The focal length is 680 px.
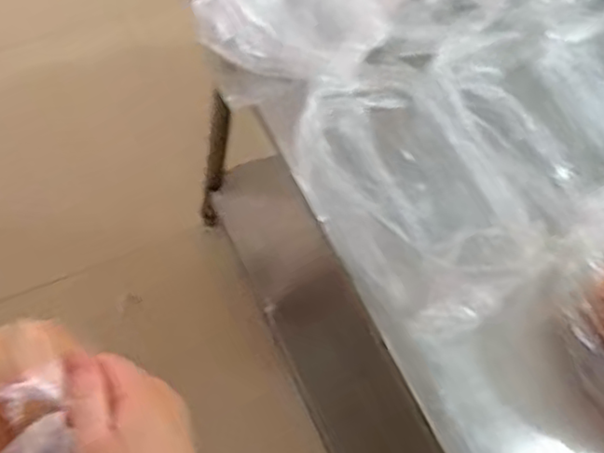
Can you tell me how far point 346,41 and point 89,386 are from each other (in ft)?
2.231

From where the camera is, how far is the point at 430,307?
782 millimetres

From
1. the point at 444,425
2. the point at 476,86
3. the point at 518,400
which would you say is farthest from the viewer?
the point at 476,86

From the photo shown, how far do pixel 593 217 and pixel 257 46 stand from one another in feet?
1.507

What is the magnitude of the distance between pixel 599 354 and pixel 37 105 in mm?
1857

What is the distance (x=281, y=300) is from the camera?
1.433 meters

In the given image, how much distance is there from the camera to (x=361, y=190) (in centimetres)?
84.7

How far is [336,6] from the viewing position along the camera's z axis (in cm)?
103.9

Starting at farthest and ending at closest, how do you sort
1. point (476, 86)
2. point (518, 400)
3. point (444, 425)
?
1. point (476, 86)
2. point (518, 400)
3. point (444, 425)

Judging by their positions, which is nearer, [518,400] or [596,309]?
[596,309]

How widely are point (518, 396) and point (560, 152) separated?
30.6cm

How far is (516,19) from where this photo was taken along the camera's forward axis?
1.038 m

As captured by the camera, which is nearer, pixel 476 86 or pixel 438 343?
pixel 438 343

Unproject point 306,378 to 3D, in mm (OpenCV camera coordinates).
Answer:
(0, 312, 1448)

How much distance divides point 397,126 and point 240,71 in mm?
229

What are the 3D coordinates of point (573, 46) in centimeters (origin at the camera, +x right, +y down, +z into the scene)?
(37.8, -25.9, 102.9)

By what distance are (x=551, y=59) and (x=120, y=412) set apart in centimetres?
83.7

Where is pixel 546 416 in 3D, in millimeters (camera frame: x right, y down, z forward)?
(275, 217, 856)

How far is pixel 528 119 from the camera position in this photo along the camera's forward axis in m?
0.953

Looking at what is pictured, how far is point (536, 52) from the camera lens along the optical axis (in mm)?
995

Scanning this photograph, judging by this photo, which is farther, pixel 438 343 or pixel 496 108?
pixel 496 108

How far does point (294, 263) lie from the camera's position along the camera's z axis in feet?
4.629

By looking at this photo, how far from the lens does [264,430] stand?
1464mm
